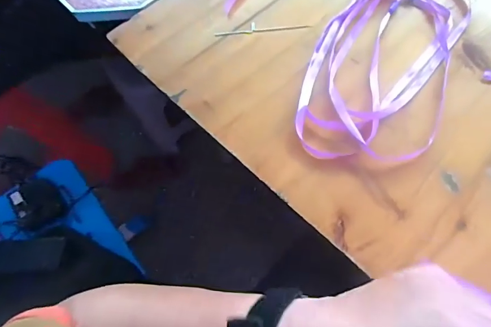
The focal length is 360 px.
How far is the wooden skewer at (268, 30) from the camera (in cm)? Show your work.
Edges: (214, 34), (311, 25)
Actual size ≈ 12.5 cm
Size in pixels = √((311 - 214)² + (34 - 25)²) = 97 px
Distance = focal length × actual size / size in pixels = 360 × 12.5 / 97 = 46.4 cm
